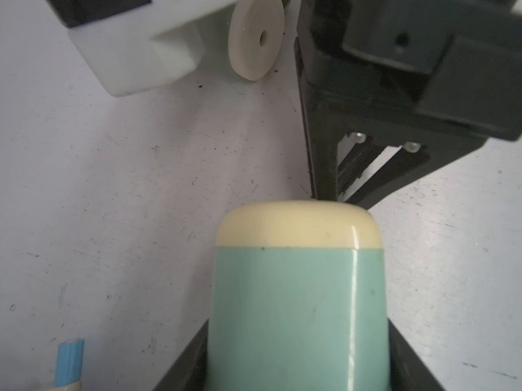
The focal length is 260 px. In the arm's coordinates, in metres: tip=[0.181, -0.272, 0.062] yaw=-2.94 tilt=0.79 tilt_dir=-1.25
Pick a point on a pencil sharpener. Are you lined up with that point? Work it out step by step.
Pencil sharpener: pixel (299, 289)
Spot straight below the gripper: (296, 303)
Offset right in the picture ≈ 0.007 m
Offset up in the picture ≈ 0.013 m
Picture right, in the arm's axes = (cos(yaw), sin(yaw)) = (cos(-2.94), sin(-2.94)) = (-0.980, -0.200)
Picture up, in the arm's axes = (-sin(yaw), cos(yaw)) = (0.200, -0.980)
Move = offset right × picture right + offset up × picture up = 0.007 × (-0.980, -0.200) + 0.013 × (0.200, -0.980) = (-0.004, -0.014) m
New position = tip + move = (0.181, -0.272) + (-0.004, -0.014) = (0.177, -0.286) m
Distance to move = √((-0.004)² + (-0.014)²) = 0.015 m
Lined up (within 0.02 m)? 0.015 < 0.02, so yes
